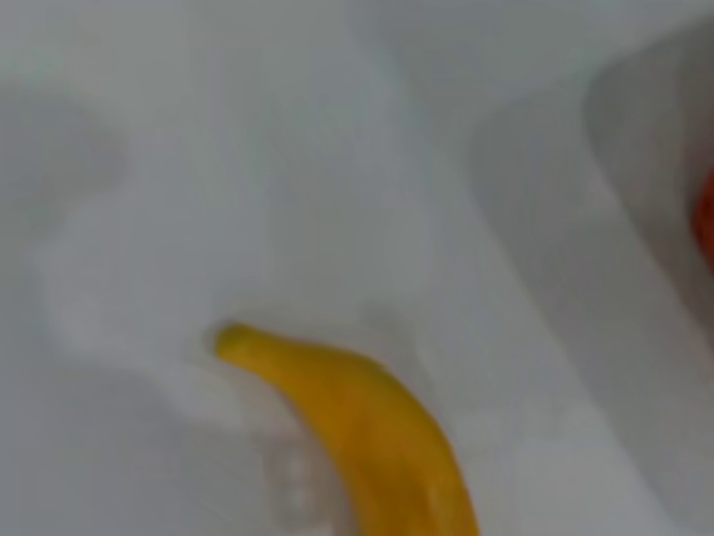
Estimate depth: the banana seen at (374,437). In cm, please.
about 24.6 cm
What is the Euclidean distance between the banana seen at (374,437) and the surface at (300,396) in cm?
about 2.8 cm
does the surface at (315,113) exceed 34 cm in distance from the camera
Yes or no?
no
The surface at (234,380) is how far from the camera in cm?
about 26.0 cm
Report the depth value at the surface at (532,273). In cm, please.
about 28.0 cm
Please tell me the depth of the surface at (143,127) as seen from the camera. In cm, please.
about 25.6 cm
